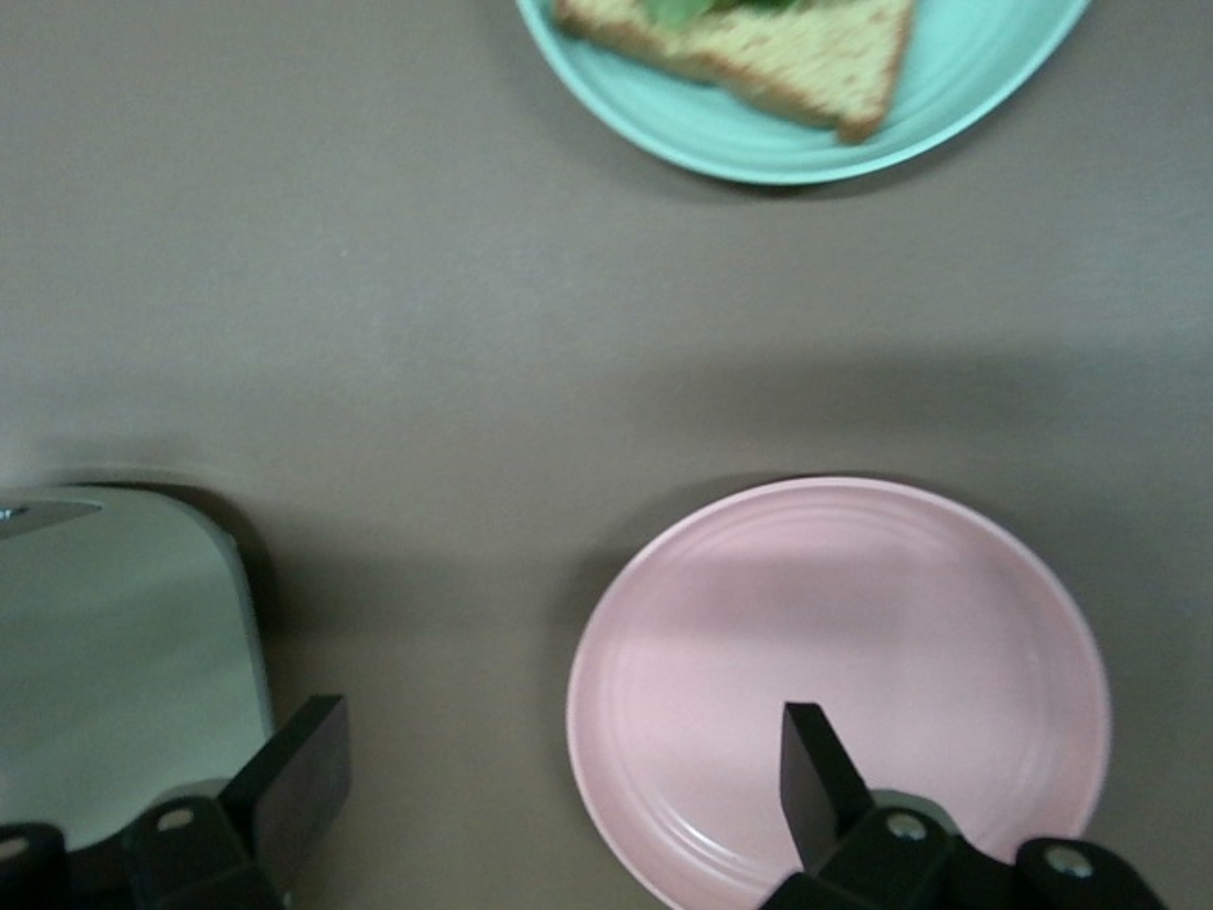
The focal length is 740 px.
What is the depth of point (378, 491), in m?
0.307
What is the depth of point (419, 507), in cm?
30.6
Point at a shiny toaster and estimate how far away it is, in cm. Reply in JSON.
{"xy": [114, 645], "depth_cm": 23.7}
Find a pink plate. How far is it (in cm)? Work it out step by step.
Location: (842, 683)
Endpoints: (566, 733), (1089, 633)
Size in the image = sqrt((1089 - 566)^2 + (733 - 633)^2) = 532 px
True size: about 20.3 cm
Depth = focal length * true size / size in the image = 740 * 20.3 / 532 = 28.2 cm
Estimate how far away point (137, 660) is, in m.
0.245
